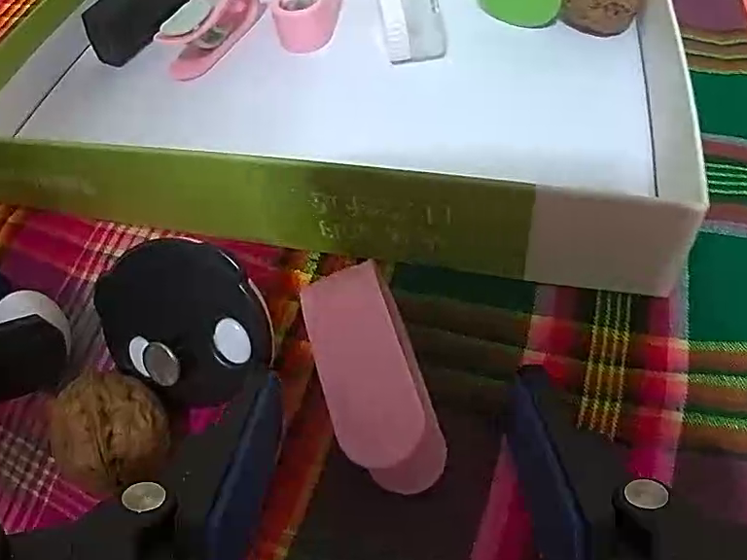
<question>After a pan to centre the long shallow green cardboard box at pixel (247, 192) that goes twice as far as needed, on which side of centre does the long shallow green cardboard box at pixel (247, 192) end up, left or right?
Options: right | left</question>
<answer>right</answer>
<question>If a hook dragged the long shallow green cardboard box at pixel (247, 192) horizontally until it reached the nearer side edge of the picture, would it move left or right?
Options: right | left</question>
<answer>left</answer>
